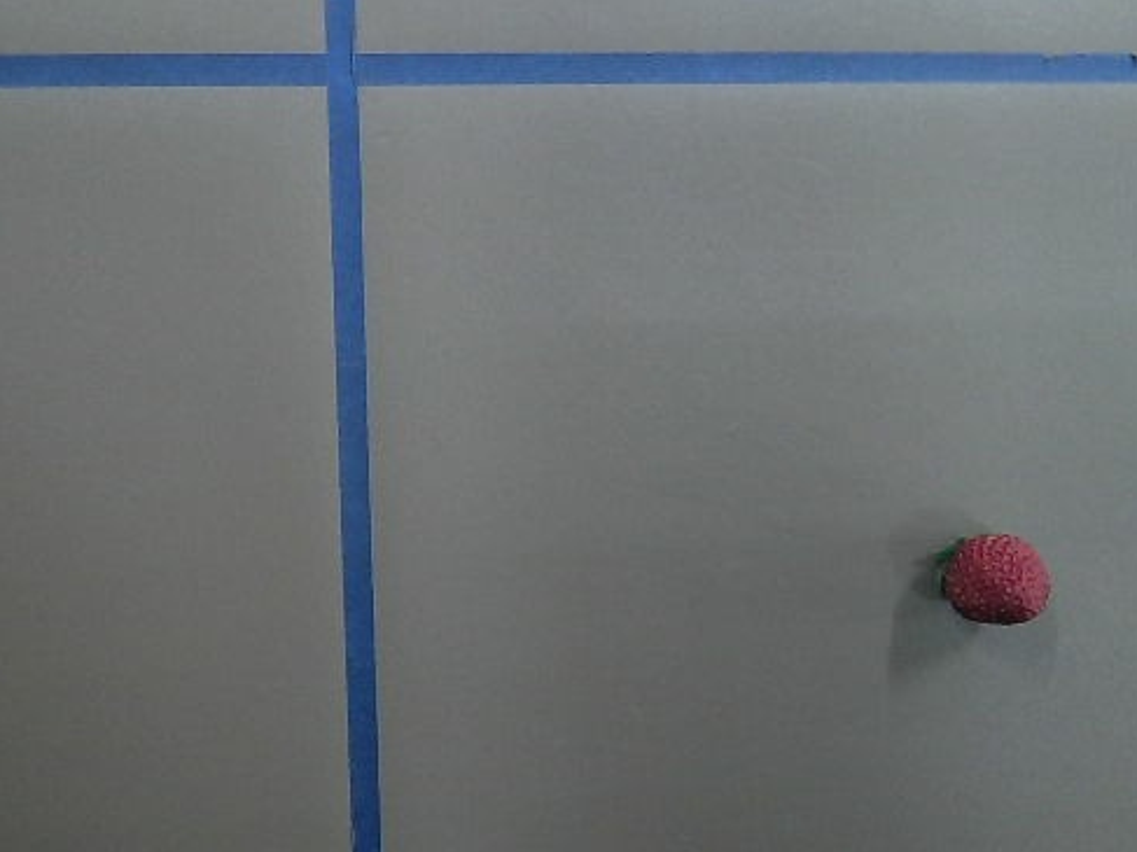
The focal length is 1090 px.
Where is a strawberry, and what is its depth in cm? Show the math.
Pixel: (993, 575)
Endpoints: (994, 535), (994, 622)
Size in the image = 622 - 535 = 87 px
Real size: about 2.9 cm
Depth = focal length * real size / size in the image = 1090 * 2.9 / 87 = 36.3 cm
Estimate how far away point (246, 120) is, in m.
0.34
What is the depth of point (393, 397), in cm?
35.2
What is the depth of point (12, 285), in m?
0.34
